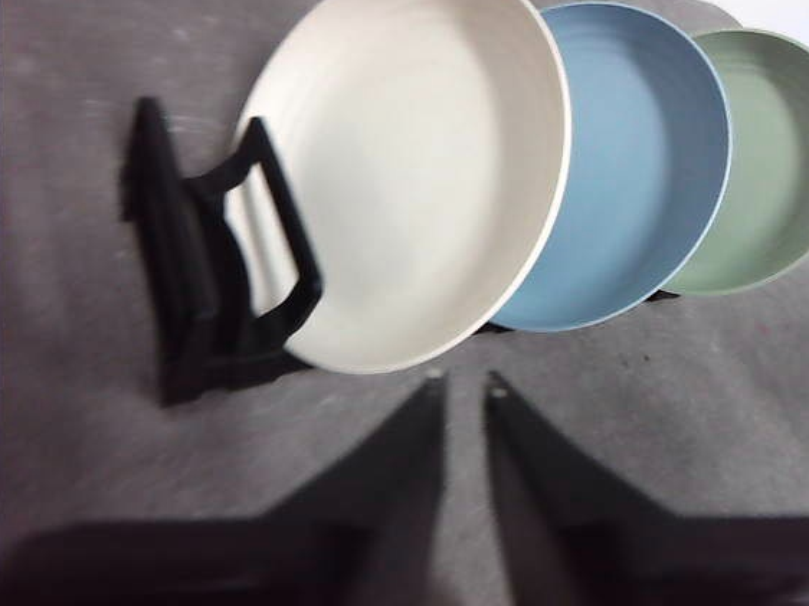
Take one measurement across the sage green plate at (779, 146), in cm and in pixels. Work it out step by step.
True size ≈ 17.2 cm
Edges: (754, 284), (785, 37)
Size in pixels = √((785 − 754)² + (284 − 37)²) = 249 px
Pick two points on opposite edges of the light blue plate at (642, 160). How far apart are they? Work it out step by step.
True size ≈ 18.0 cm
Edges: (597, 322), (647, 13)
Size in pixels = √((647 − 597)² + (322 − 13)²) = 313 px
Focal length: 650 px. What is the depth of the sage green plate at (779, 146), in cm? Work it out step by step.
Depth = focal length × true size ÷ size in pixels = 650 × 17.2 ÷ 249 = 44.9 cm
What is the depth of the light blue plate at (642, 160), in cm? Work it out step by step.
Depth = focal length × true size ÷ size in pixels = 650 × 18.0 ÷ 313 = 37.4 cm
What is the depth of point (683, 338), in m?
0.508
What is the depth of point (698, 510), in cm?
41.4
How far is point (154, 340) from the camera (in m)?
0.321
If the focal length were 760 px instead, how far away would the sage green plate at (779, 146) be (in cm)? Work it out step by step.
Depth = focal length × true size ÷ size in pixels = 760 × 17.2 ÷ 249 = 52.5 cm
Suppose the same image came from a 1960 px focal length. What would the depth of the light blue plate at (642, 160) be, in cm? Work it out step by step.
Depth = focal length × true size ÷ size in pixels = 1960 × 18.0 ÷ 313 = 112.7 cm
